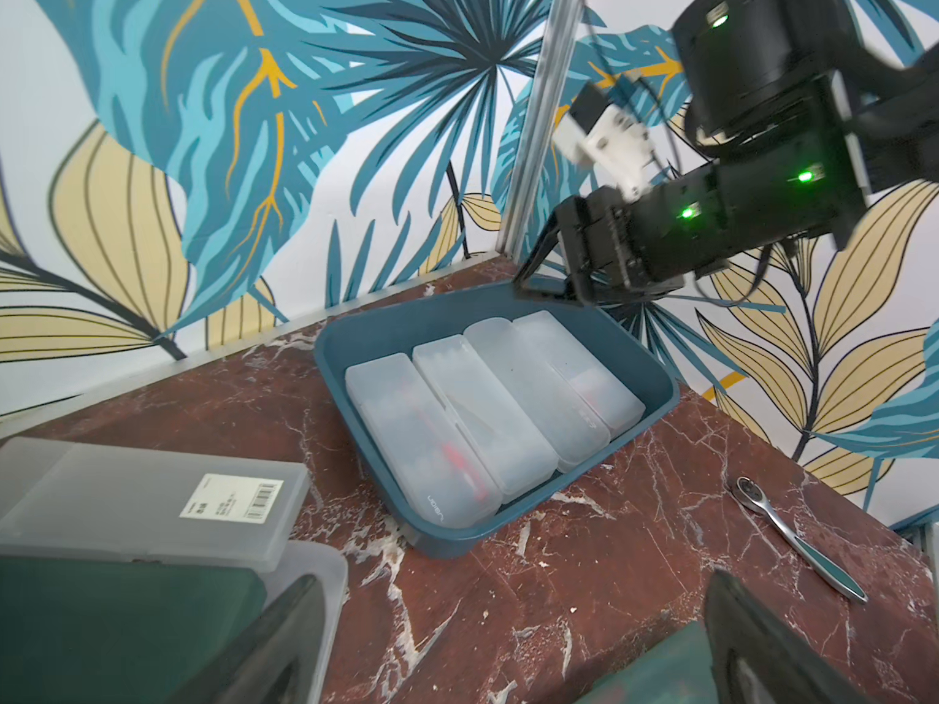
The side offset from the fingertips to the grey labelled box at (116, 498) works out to 10.9 inches to the left.
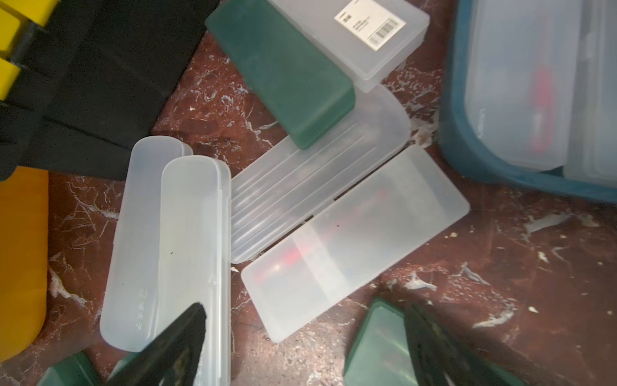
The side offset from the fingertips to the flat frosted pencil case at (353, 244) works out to 1.7 inches to the right.
